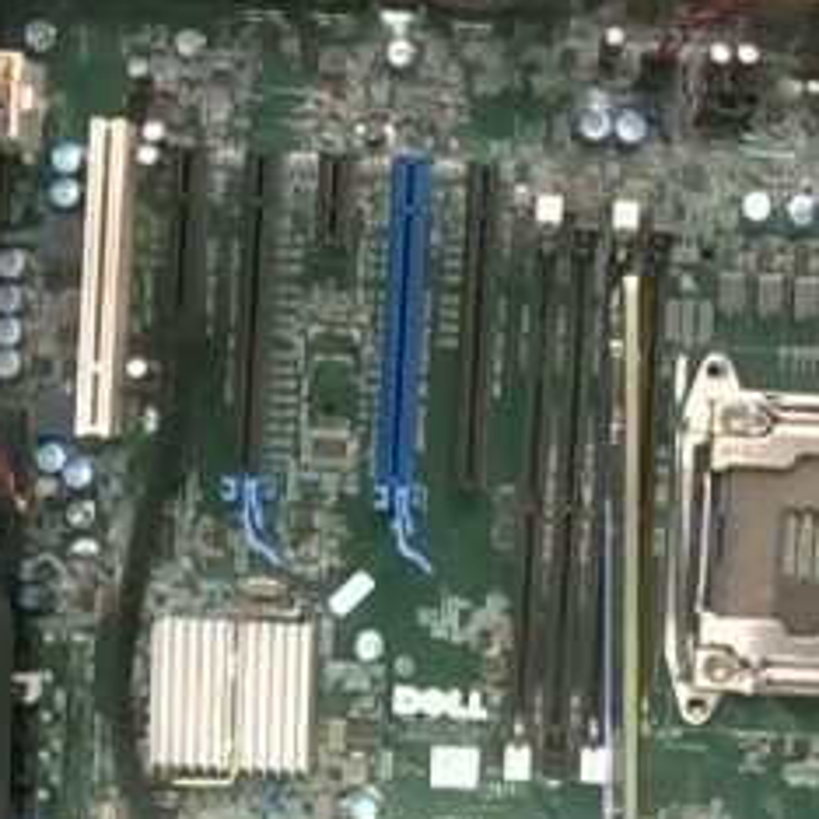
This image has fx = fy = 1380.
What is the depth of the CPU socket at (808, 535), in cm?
38.4
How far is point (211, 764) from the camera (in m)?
0.381
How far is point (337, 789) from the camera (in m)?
0.389
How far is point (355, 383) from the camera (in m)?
0.385
